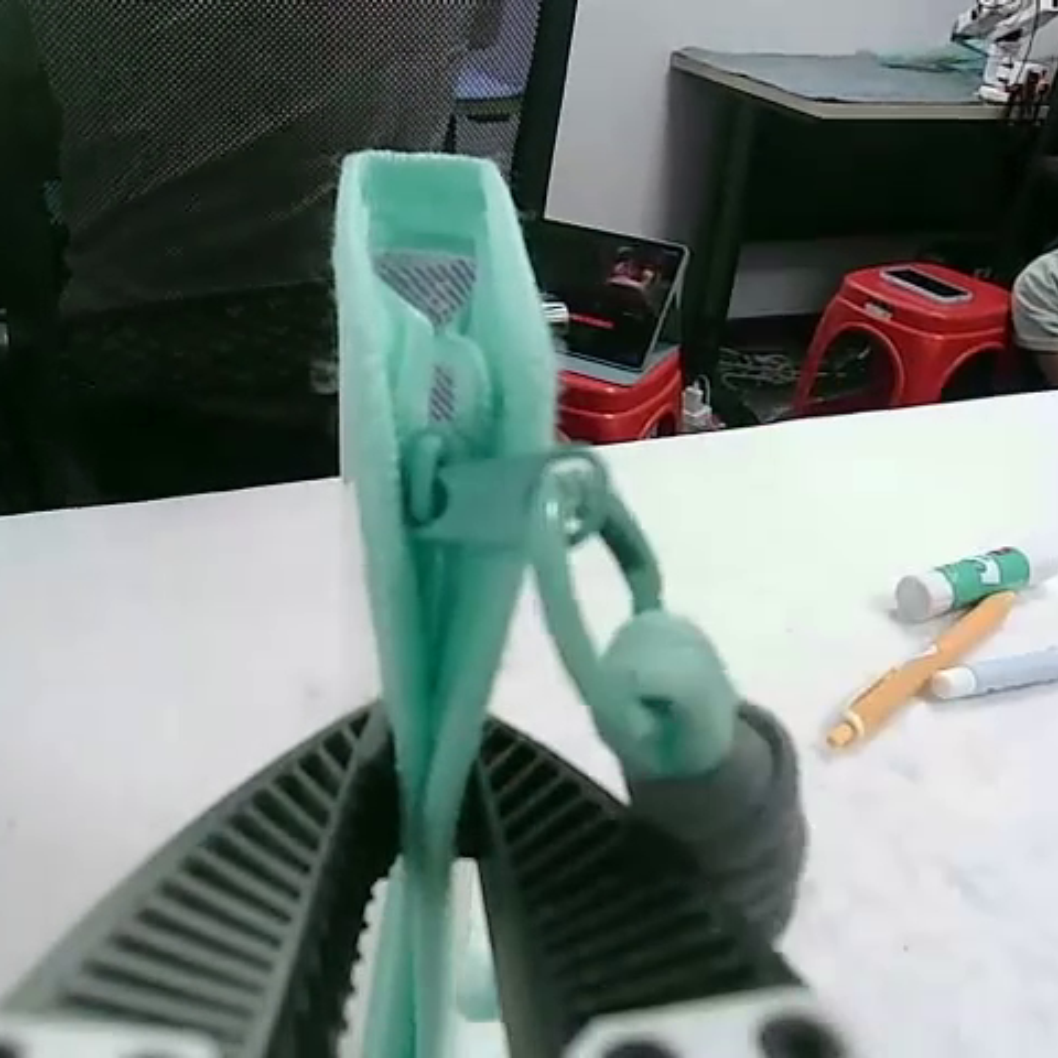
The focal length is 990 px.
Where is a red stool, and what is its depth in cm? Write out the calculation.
Pixel: (933, 318)
Edge pixels: (811, 345), (1008, 323)
Span in the image = sqrt((1008 - 811)^2 + (345 - 323)^2) = 198 px
True span ≈ 45.8 cm
Distance = focal length * true span / span in the image = 990 * 45.8 / 198 = 229.0 cm
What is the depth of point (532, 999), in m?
0.084
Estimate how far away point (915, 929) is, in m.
0.298
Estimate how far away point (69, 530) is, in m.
0.465
